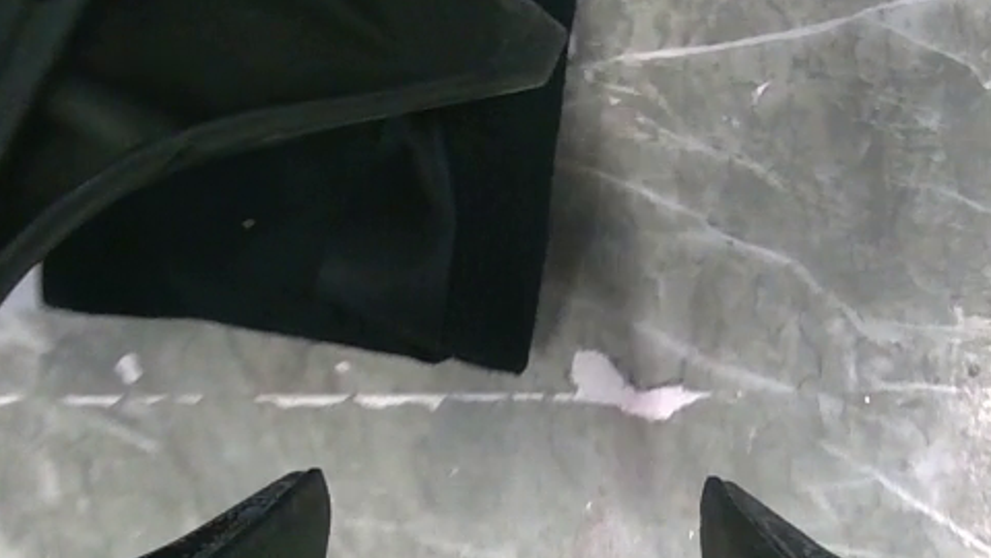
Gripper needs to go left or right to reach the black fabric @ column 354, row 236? Left!
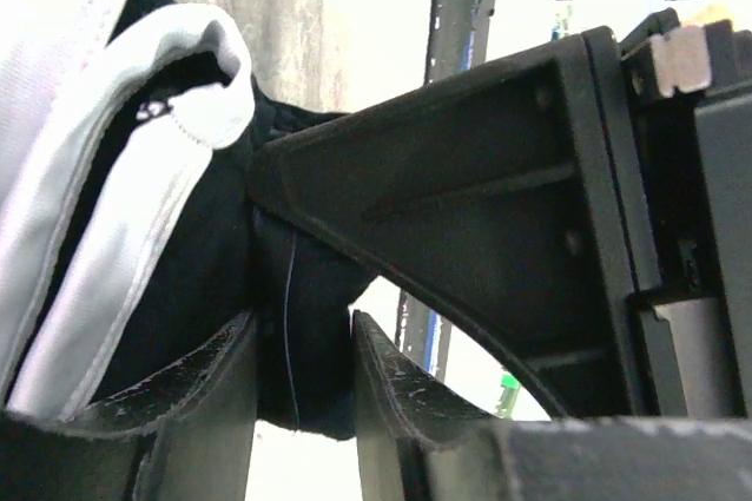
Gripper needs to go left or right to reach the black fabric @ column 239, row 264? Left!
